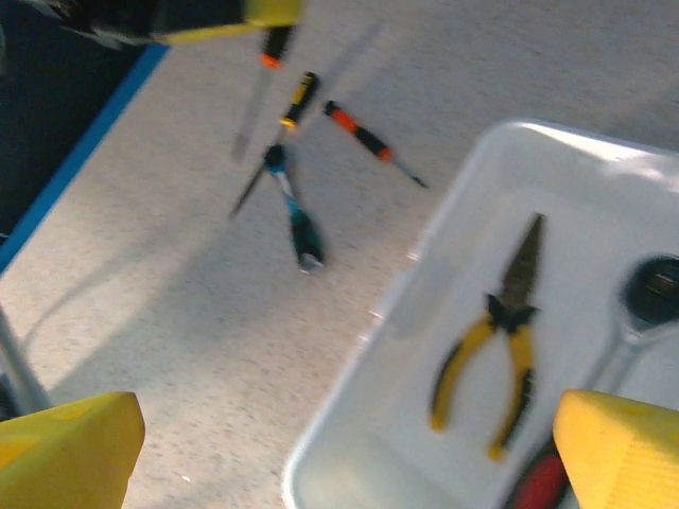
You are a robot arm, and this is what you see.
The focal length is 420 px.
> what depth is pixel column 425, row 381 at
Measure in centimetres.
28.6 cm
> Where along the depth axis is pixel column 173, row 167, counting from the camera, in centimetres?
49.8 cm
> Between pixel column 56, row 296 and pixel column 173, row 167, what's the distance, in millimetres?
217 mm
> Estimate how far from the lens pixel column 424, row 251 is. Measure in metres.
0.246 m
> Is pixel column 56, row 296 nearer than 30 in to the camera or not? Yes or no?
yes
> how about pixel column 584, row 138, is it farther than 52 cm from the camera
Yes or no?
no
